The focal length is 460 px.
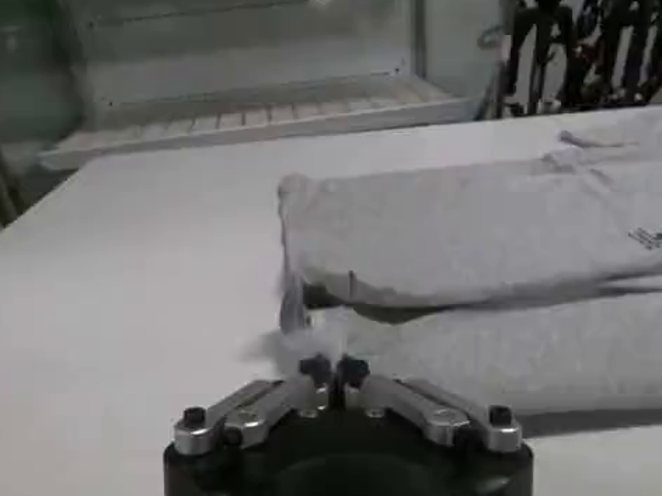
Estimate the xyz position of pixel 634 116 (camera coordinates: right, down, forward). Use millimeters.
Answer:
(380, -164, 602)

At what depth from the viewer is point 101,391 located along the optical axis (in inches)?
9.72

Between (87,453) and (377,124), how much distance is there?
884mm

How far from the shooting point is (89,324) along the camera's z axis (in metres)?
0.301

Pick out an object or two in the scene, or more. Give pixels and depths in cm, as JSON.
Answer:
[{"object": "shirt", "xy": [485, 229], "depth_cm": 35.9}]

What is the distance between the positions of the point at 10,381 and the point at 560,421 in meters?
0.295

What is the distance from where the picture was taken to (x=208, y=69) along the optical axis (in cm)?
122.9

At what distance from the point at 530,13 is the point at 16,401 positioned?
1246 mm

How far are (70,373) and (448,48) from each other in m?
1.310

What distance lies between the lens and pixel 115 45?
1163 mm

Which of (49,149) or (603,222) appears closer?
(603,222)

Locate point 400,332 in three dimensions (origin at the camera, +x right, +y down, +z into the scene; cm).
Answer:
(3.7, 4.5, 24.9)

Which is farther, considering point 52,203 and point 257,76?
point 257,76

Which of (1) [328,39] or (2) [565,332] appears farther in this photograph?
(1) [328,39]

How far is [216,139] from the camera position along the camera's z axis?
0.957 m

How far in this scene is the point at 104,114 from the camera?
3.903 ft

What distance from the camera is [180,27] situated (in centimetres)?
117.2

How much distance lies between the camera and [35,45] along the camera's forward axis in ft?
3.278
